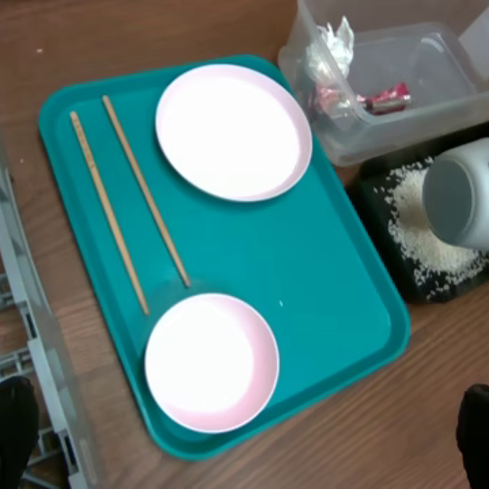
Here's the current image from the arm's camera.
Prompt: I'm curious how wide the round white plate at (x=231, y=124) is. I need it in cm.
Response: about 18.6cm

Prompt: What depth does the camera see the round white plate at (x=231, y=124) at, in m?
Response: about 0.531m

